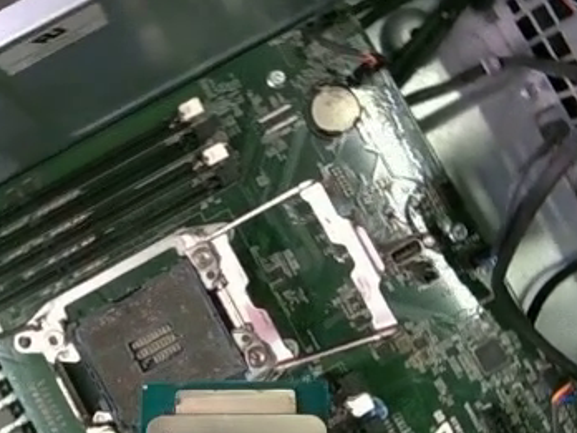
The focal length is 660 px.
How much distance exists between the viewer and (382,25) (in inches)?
12.18

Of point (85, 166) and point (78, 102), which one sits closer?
point (78, 102)

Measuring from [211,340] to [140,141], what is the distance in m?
0.088

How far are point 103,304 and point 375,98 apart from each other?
145 millimetres

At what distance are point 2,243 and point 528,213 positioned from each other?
20.2cm

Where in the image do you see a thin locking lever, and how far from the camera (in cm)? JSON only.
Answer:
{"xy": [329, 352], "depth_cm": 28.1}

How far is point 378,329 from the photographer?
28.3 centimetres

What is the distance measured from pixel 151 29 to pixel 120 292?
0.117 metres

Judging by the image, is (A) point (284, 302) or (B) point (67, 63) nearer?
(B) point (67, 63)

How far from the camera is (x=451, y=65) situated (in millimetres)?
313

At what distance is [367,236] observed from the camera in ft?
0.933

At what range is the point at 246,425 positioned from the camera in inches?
6.02

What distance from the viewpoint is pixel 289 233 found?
11.07 inches

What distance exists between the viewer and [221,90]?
0.280 m

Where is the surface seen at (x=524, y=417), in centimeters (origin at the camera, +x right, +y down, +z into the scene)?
(9.8, 8.5, 29.3)

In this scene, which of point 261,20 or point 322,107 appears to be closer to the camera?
point 261,20

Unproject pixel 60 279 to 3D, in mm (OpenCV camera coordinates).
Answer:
(-95, 26, 265)

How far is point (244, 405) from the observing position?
159mm

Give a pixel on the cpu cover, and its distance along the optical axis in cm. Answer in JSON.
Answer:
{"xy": [349, 243], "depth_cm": 28.1}
